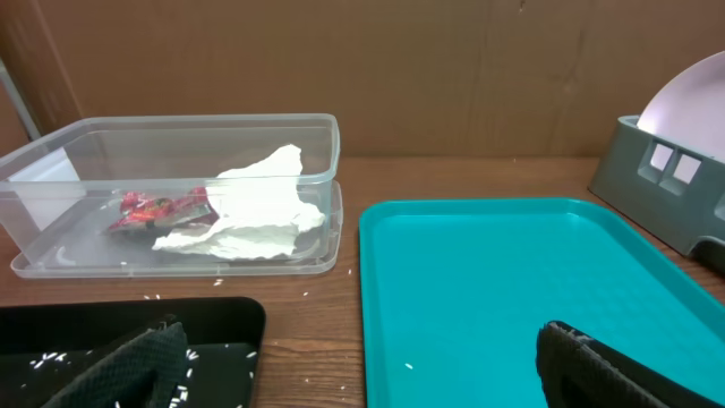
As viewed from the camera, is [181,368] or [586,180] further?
[586,180]

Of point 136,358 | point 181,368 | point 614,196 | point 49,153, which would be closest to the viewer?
point 136,358

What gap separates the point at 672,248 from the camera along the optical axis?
0.408 meters

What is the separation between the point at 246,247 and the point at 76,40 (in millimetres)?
458

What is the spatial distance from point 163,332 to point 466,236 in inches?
14.51

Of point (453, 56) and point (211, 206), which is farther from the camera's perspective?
point (453, 56)

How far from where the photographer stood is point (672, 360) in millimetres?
276

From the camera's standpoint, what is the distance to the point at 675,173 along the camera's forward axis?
16.14 inches

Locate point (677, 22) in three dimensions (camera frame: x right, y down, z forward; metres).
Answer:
(0.444, -0.259, 0.518)

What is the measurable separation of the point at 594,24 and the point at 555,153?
0.651 feet

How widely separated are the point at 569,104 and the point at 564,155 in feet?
0.293

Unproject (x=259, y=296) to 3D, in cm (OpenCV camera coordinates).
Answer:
(-9.6, 8.4, 33.8)

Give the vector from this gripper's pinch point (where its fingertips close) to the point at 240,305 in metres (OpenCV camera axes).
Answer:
(-0.092, 0.042, 0.179)

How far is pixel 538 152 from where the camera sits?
62.1 centimetres

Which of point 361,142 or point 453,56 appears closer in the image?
point 453,56

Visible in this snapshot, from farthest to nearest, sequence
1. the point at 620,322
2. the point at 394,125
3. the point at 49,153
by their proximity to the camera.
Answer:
the point at 394,125, the point at 49,153, the point at 620,322

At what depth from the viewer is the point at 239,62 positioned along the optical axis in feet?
1.814

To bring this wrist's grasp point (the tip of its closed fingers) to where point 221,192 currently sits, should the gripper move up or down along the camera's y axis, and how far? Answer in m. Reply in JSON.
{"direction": "up", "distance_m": 0.044}

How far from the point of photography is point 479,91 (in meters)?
0.567

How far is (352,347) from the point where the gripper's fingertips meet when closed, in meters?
0.210

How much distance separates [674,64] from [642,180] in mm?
248

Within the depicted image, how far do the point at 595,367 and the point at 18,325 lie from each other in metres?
0.364

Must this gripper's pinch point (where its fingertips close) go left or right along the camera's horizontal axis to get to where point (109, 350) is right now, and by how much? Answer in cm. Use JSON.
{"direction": "left", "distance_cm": 4.9}

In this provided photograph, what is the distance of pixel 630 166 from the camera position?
1.492 feet

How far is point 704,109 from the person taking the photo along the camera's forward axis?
429mm

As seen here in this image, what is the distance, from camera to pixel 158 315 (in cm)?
27.7

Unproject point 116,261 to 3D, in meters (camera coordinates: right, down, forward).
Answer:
(-0.247, 0.056, 0.362)
